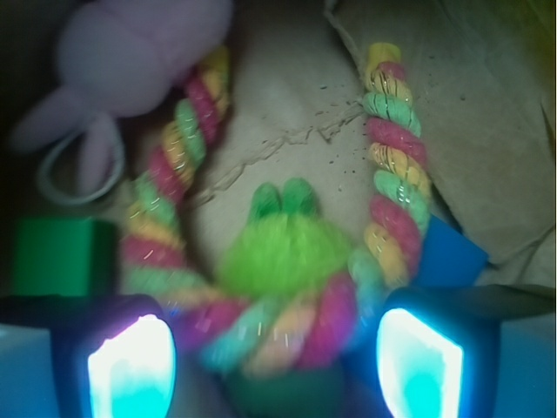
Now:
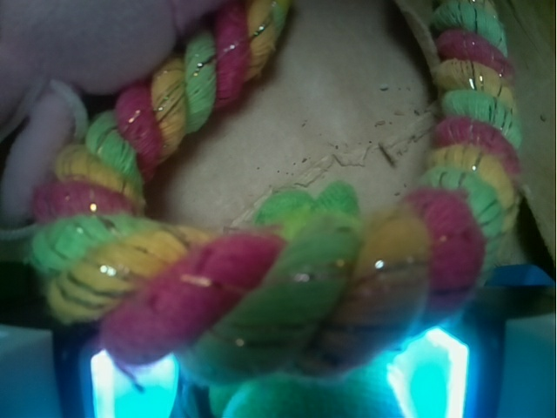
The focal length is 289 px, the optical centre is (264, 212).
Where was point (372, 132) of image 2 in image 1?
[312, 120]
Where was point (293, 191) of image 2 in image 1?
[256, 163]
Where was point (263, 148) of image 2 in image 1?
[236, 135]
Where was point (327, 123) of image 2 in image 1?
[280, 115]
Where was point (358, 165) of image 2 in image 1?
[302, 143]
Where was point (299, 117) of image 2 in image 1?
[261, 113]
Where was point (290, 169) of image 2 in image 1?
[254, 148]
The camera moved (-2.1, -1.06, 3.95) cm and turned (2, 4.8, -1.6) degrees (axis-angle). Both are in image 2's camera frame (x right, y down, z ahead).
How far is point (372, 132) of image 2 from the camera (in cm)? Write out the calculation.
Match in image 1: (312, 120)
Lens distortion: small
Without the rotation = (312, 120) rotated by (-2, -4.8, 1.6) degrees = (289, 133)
Shift in x = 289 - 372 = -83 px
Pixels from centre = 289 - 264 = 25 px
Depth = (focal length · move right - pixels from centre · move ahead) / shift = (289 · (-2.1) - 25 · 3.95) / (-83) = (-606.9 - 98.75) / (-83) = -705.65 / (-83) = 8.5 cm
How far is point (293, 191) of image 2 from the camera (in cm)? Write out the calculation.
Match in image 1: (256, 163)
Lens distortion: small
Without the rotation = (256, 163) rotated by (-2, -4.8, 1.6) degrees = (233, 173)
Shift in x = 233 - 293 = -60 px
Pixels from centre = 233 - 264 = -31 px
Depth = (focal length · move right - pixels from centre · move ahead) / shift = (289 · (-2.1) - (-31) · 3.95) / (-60) = (-606.9 - (-122.45)) / (-60) = -484.45 / (-60) = 8.1 cm
